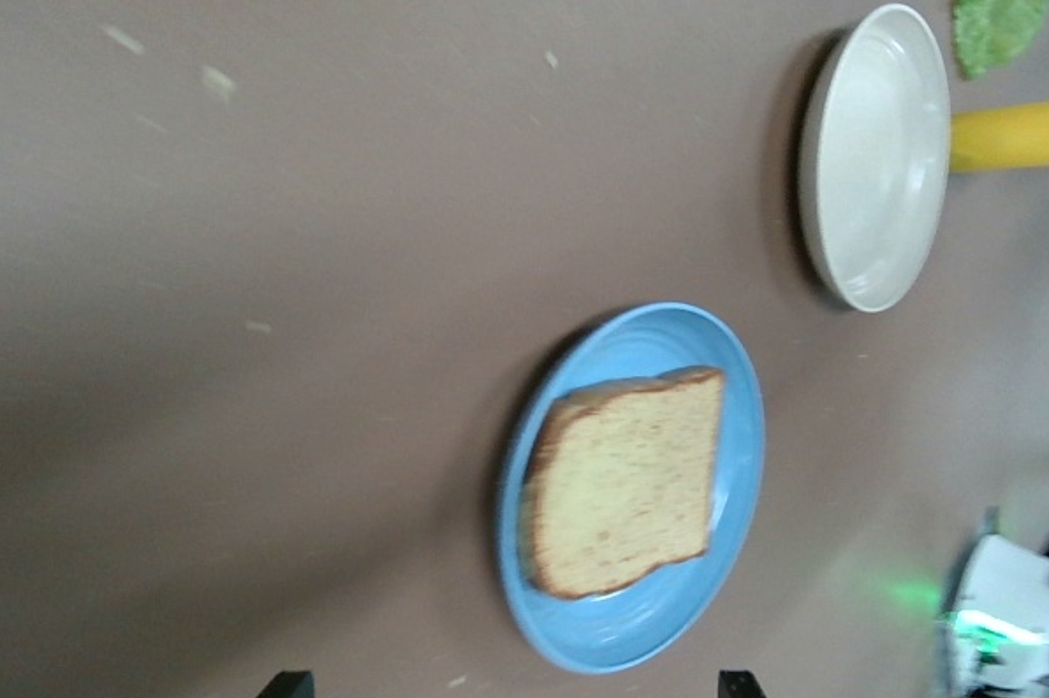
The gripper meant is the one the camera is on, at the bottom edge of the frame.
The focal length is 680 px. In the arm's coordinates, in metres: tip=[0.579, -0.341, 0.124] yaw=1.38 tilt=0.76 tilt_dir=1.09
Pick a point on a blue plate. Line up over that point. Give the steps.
Blue plate: pixel (613, 628)
Going straight down, the gripper lands at: (297, 519)
Error right in the picture ≈ 0.163 m
Error up in the picture ≈ -0.114 m
Picture right, in the arm's axes = (cos(yaw), sin(yaw)) = (cos(1.38), sin(1.38)) = (0.190, 0.982)
Picture up, in the arm's axes = (-sin(yaw), cos(yaw)) = (-0.982, 0.190)
Move = error right * picture right + error up * picture up = 0.163 * (0.190, 0.982) + (-0.114) * (-0.982, 0.190) = (0.143, 0.138) m
Goal = tip + move = (0.579, -0.341) + (0.143, 0.138) = (0.722, -0.203) m
Length of the move = sqrt(0.143^2 + 0.138^2) = 0.199 m
Lined up to begin with (within 0.02 m)? 0.199 >= 0.02, so no
